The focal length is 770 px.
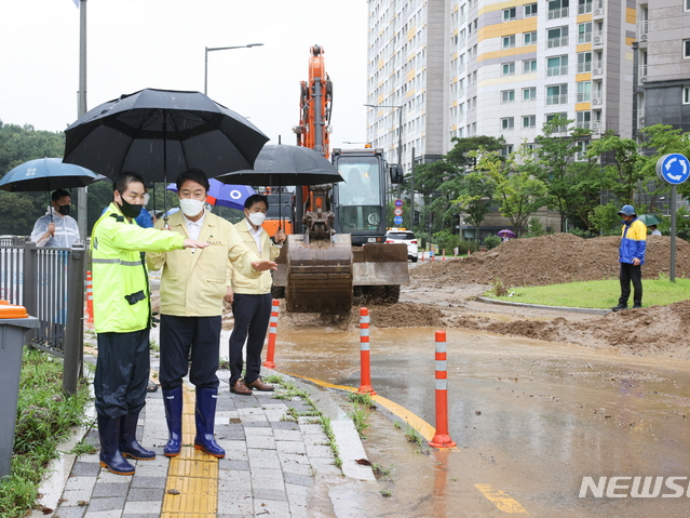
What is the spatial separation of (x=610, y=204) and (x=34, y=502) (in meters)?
39.9

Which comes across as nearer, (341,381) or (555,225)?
(341,381)

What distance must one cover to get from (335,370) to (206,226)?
4.63 metres

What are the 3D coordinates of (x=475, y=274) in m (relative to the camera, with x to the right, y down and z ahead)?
(4.49, 0.52, 26.46)

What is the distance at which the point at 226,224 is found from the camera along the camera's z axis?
5.41m

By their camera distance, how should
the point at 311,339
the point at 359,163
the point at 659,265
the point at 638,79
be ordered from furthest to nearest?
the point at 638,79, the point at 659,265, the point at 359,163, the point at 311,339

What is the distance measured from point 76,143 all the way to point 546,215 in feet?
199

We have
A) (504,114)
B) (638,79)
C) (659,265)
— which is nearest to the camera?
(659,265)

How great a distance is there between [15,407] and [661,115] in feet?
156

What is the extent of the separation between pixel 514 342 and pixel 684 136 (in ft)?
73.9

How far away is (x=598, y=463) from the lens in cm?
559

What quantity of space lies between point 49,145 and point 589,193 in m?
55.8

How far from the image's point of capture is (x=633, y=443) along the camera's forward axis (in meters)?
6.08

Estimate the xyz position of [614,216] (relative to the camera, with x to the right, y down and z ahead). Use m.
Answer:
(14.17, -2.21, 40.37)

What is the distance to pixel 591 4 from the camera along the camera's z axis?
2506 inches

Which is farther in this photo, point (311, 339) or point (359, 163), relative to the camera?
point (359, 163)

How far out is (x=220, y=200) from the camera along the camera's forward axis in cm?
1775

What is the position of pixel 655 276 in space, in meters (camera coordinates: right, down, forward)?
(9.06, 0.50, 22.39)

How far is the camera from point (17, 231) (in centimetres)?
6463

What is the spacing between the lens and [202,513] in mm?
4289

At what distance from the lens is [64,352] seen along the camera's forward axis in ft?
21.4

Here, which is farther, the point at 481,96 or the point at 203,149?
the point at 481,96

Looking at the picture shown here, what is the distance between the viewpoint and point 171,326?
522cm
